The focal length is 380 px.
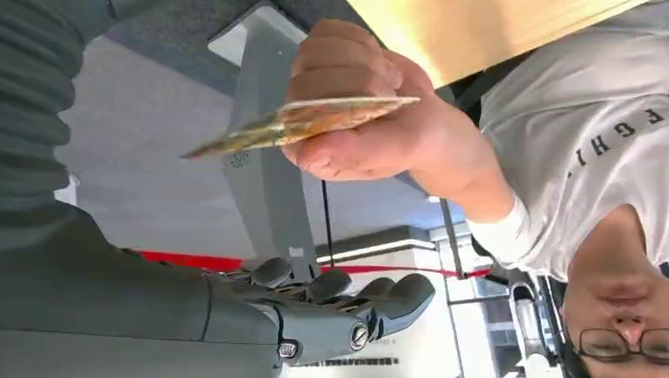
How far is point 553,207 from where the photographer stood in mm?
684

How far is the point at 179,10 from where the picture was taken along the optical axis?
4.385 ft

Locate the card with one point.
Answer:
(300, 121)

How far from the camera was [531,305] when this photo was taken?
1.61 m

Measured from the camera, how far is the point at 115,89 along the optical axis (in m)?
1.71

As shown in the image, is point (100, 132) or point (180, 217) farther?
point (180, 217)

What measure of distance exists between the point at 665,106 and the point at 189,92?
174.0 centimetres

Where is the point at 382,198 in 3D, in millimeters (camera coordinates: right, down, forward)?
(509, 101, 4111)

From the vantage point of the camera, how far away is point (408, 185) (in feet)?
12.57

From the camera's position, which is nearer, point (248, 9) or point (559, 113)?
point (559, 113)

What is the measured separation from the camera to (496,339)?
16.731 ft

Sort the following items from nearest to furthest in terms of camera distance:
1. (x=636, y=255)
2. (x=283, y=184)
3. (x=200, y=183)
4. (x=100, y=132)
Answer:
(x=636, y=255), (x=283, y=184), (x=100, y=132), (x=200, y=183)

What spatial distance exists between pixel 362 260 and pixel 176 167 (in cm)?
358.6

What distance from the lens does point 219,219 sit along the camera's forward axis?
4084 millimetres

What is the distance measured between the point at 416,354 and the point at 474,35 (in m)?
5.14

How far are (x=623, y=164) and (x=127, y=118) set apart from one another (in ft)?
6.82

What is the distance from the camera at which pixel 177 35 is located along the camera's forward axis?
56.78 inches

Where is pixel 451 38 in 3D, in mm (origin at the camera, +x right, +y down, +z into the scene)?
(138, -180, 458)
